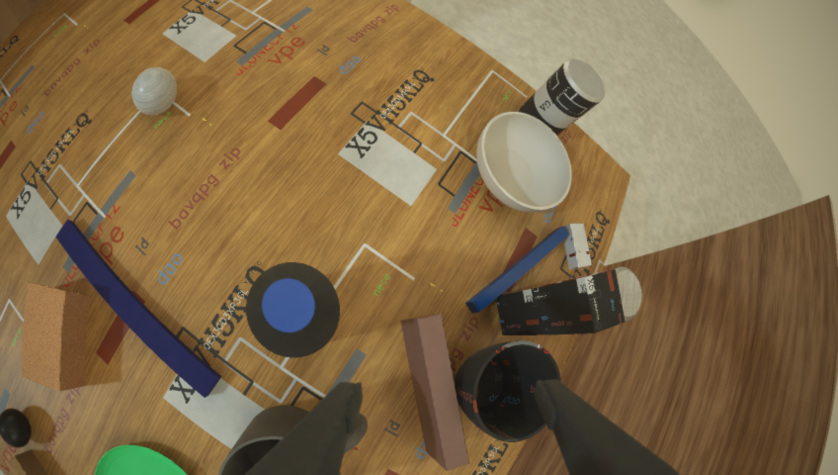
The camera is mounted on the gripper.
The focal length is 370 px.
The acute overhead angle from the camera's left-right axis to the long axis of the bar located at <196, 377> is 35°.
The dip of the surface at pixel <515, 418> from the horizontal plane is 79°.
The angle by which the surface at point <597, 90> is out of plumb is 90°.
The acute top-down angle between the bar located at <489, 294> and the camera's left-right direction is 36°.
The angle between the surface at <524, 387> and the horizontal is 76°.
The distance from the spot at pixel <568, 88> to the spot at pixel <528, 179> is 0.131m.
